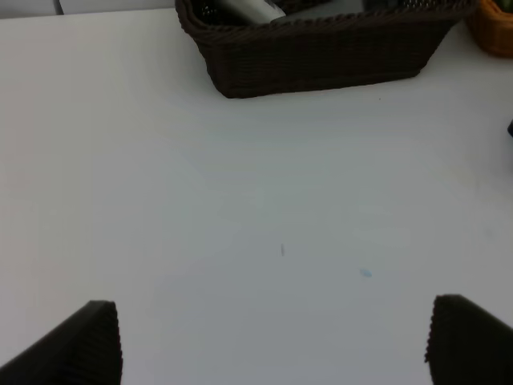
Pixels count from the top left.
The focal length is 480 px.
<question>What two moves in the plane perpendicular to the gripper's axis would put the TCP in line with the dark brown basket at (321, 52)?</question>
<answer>Approximately 0.060 metres to the right and 0.015 metres up.</answer>
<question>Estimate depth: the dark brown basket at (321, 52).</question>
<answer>0.499 metres or so.</answer>
